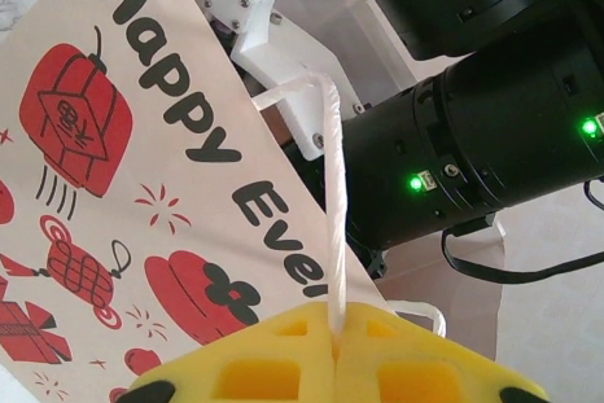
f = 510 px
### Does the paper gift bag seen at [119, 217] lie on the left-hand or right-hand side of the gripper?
Left, I think.

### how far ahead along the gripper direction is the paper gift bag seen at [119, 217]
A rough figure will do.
0.09 meters or so.

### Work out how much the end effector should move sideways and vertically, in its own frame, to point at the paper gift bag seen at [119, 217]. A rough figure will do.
You'd move 0.09 meters to the left and 0.04 meters down.

